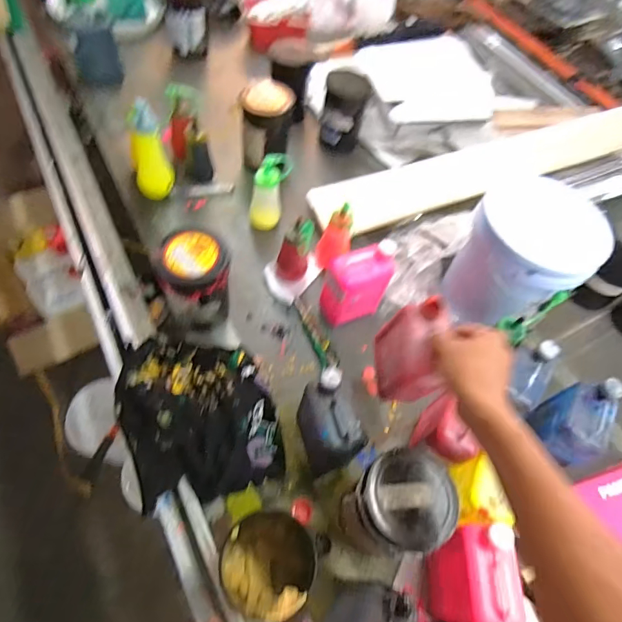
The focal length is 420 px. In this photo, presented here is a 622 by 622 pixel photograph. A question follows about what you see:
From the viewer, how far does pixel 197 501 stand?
0.569 meters

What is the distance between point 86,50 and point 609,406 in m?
1.214

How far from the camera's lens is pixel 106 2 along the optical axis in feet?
3.601

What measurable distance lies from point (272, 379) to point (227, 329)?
4.86 inches

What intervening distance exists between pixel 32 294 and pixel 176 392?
3.049 ft

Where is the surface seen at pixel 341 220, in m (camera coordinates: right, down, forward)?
(0.053, -0.160, 0.747)

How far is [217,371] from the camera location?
63.4cm

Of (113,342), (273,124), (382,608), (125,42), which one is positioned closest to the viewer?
(382,608)

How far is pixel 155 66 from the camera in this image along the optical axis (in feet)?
3.510

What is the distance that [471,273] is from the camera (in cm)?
70.8

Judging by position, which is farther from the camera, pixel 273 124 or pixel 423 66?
pixel 423 66

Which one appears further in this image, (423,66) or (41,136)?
(423,66)

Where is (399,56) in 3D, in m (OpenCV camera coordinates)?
(0.221, -0.635, 1.048)

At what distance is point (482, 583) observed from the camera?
47.3cm

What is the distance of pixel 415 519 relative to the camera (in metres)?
0.467

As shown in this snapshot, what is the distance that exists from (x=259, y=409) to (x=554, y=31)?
8.314ft

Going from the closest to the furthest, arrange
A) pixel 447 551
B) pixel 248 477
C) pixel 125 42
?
pixel 447 551, pixel 248 477, pixel 125 42

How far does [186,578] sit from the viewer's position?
51.8 cm

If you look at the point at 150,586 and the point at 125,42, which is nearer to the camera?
the point at 125,42

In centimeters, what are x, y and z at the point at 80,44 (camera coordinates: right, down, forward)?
(-50.6, -58.5, 92.1)

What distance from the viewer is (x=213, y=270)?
2.053 ft

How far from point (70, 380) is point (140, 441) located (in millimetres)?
879

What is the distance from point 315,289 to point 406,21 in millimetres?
1014
